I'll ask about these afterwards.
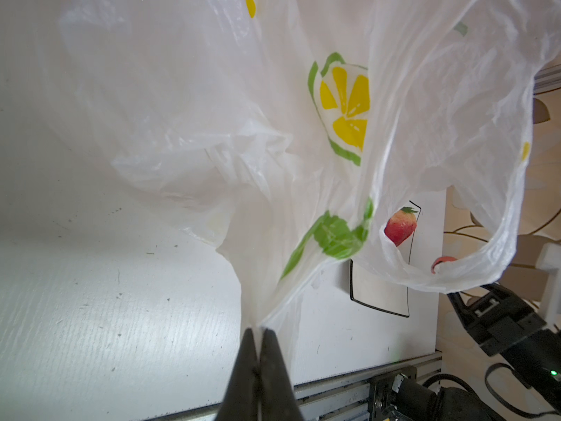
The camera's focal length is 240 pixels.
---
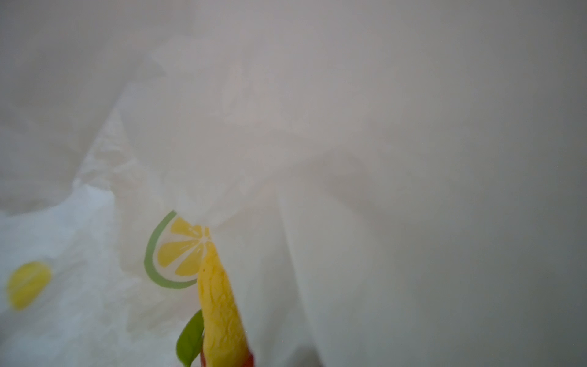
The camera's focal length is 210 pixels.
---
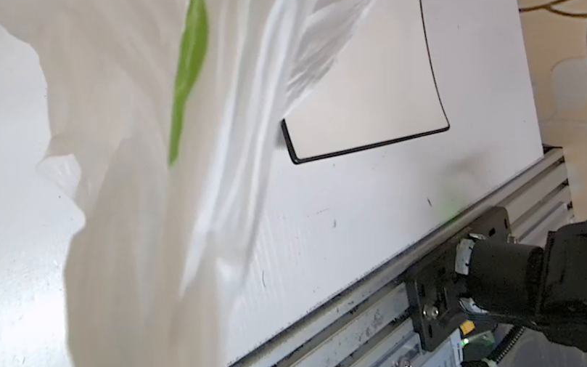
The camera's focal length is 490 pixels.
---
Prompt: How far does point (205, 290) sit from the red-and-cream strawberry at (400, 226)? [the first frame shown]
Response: About 0.404 metres.

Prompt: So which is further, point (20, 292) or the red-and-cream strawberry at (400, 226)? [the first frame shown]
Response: The red-and-cream strawberry at (400, 226) sits farther back.

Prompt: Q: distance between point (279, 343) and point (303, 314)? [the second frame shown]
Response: It comes to 0.013 metres.

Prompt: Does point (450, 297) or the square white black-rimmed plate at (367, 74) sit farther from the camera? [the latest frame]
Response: It would be point (450, 297).

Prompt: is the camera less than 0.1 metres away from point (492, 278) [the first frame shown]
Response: no

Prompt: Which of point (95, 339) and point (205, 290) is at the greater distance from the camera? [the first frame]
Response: Point (205, 290) is further away.

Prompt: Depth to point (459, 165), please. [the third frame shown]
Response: Looks like 0.578 metres.

